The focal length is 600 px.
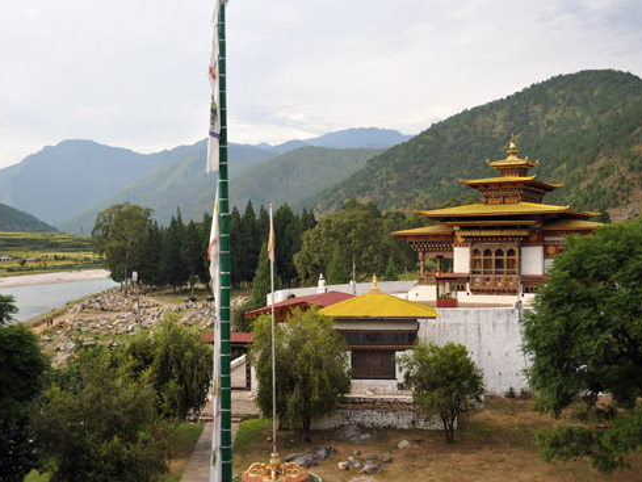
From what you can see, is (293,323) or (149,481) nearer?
(149,481)

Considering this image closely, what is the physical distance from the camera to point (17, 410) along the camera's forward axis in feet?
37.7

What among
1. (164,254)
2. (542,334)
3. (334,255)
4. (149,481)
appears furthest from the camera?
(164,254)

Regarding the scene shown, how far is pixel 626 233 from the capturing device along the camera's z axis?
15.0m

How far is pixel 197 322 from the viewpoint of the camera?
44772 mm

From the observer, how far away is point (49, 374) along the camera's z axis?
16.1 meters

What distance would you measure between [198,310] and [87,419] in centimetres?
3801

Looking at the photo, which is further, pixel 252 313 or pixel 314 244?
pixel 314 244

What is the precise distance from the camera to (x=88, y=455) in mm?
12279

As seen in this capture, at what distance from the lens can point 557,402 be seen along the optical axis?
589 inches

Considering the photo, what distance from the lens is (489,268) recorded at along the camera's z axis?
91.7ft

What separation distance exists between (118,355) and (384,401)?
29.8ft

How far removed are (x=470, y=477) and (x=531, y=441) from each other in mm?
3445

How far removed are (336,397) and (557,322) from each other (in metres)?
7.64

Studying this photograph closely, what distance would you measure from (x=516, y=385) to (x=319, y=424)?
7.79 meters

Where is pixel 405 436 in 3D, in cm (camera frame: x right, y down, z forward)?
(270, 630, 1934)

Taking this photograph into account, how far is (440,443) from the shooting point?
18.7m

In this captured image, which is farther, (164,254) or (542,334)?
(164,254)

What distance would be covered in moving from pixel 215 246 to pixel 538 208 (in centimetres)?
2208

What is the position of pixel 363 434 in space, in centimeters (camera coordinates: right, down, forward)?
(137, 631, 1956)

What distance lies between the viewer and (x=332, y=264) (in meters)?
42.9

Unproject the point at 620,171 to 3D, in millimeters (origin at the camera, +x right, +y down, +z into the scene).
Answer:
(35871, -8346, 72999)

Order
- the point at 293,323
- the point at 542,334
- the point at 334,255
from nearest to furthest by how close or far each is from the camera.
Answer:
the point at 542,334 < the point at 293,323 < the point at 334,255
